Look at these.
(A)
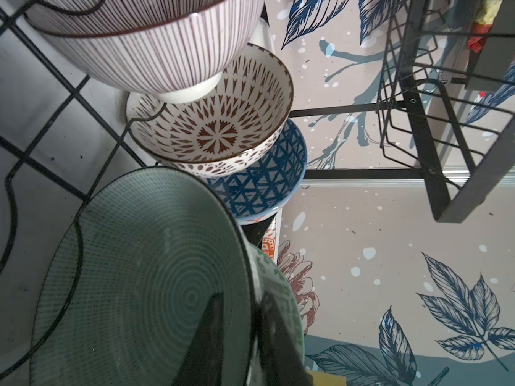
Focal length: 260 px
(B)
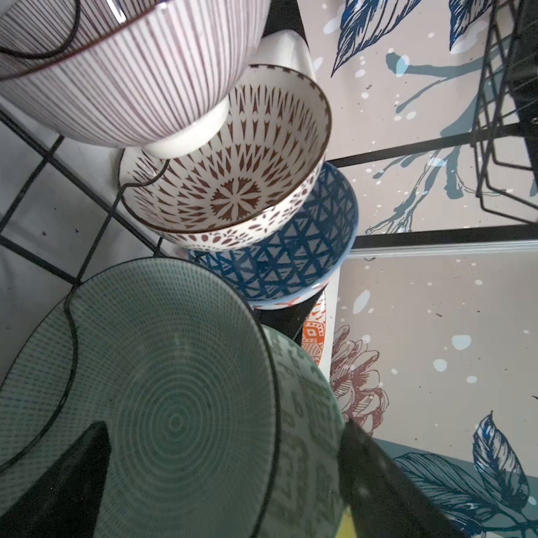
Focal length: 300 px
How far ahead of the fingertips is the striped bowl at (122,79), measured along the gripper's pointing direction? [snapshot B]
3.6 centimeters.

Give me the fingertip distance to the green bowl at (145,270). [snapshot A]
6.1 centimeters.

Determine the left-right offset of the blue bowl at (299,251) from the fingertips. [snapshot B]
Right: 5.0 centimeters.

